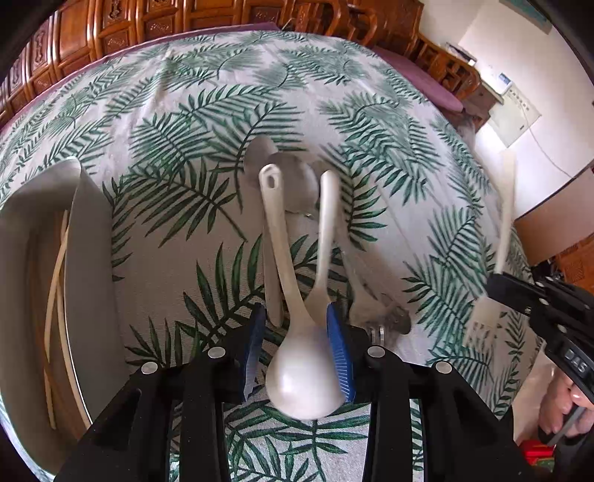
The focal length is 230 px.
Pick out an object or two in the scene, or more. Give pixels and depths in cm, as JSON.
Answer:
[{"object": "leaf-print tablecloth", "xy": [223, 148], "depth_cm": 17.6}, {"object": "white ladle spoon", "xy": [297, 356], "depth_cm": 10.7}]

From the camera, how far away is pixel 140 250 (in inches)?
5.19

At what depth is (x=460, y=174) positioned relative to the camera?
25.4 cm

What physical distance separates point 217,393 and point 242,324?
0.231ft

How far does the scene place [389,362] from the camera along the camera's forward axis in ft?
0.222

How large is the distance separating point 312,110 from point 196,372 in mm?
262

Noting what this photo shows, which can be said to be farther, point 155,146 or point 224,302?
point 155,146

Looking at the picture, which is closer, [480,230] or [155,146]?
[155,146]

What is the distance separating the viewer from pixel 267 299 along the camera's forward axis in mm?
140

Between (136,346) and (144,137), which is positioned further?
(144,137)

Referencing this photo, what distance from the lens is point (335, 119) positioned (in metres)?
0.223

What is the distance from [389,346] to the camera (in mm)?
145

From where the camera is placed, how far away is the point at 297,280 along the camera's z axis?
0.149 m

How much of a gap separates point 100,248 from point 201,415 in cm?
12.8

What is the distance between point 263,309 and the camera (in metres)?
0.115

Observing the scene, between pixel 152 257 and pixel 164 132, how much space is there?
0.422 ft

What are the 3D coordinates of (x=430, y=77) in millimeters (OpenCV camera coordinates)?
(694, -906, 763)

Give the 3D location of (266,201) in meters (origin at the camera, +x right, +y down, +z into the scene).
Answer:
(-0.021, -0.035, 0.153)
